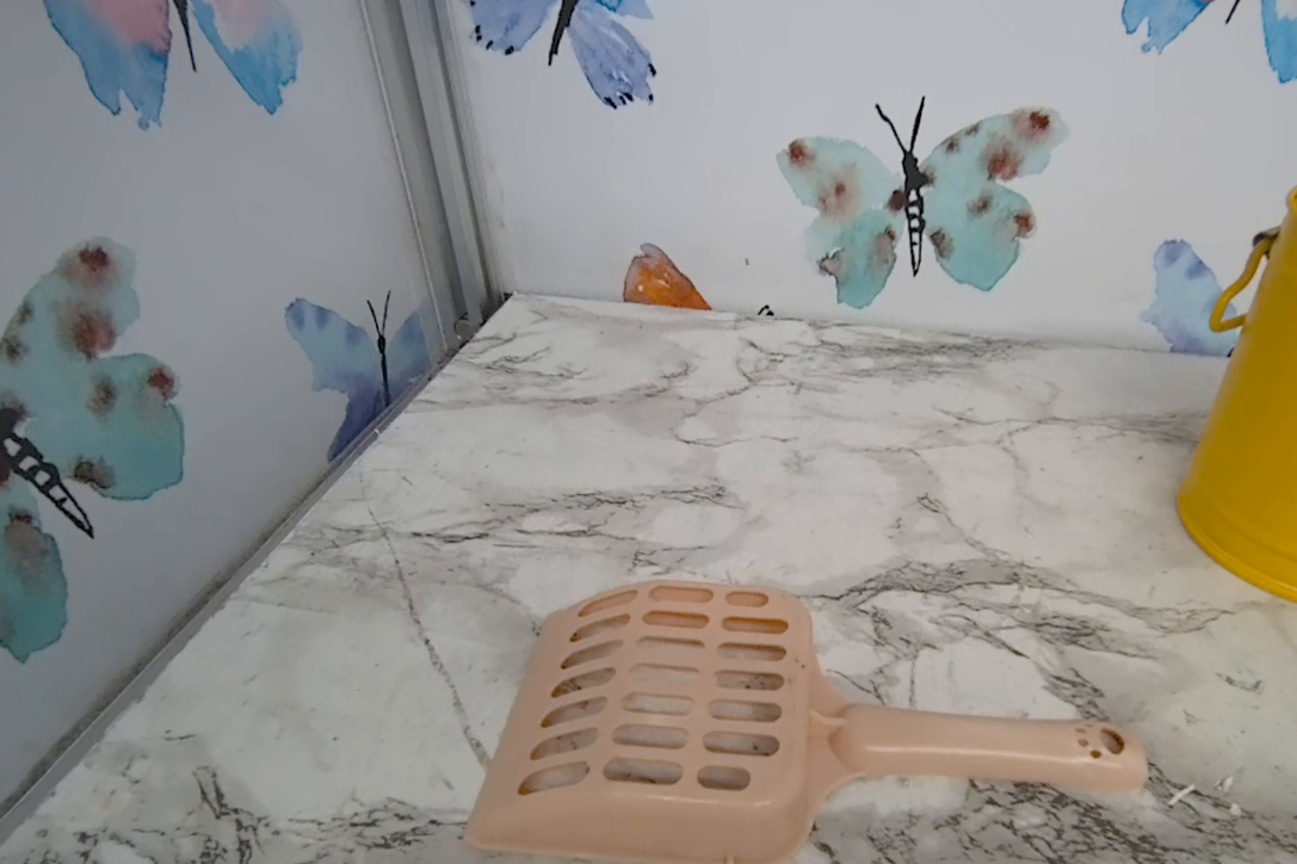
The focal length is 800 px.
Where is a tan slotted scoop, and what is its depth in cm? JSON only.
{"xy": [679, 746], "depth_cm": 21.8}
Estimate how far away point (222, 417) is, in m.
0.350
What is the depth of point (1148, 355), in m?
0.433
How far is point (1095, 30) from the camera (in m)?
0.379
